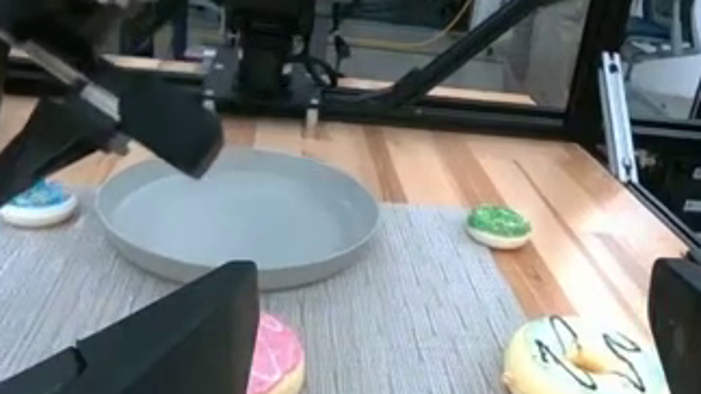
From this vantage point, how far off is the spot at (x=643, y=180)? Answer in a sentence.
The camera is separated from the spot at (x=643, y=180) by 83.3cm.
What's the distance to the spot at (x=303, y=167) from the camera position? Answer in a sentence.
The spot at (x=303, y=167) sits 57.7cm from the camera.
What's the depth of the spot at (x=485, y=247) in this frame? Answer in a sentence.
The z-distance from the camera to the spot at (x=485, y=247) is 52.4cm.
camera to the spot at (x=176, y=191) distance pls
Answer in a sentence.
Seen from the camera, the spot at (x=176, y=191) lies at a depth of 54.0cm.
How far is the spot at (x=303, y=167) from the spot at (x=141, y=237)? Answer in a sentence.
The distance from the spot at (x=303, y=167) to the spot at (x=141, y=237) is 15.2cm.
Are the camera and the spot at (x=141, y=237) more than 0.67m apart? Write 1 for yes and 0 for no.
0
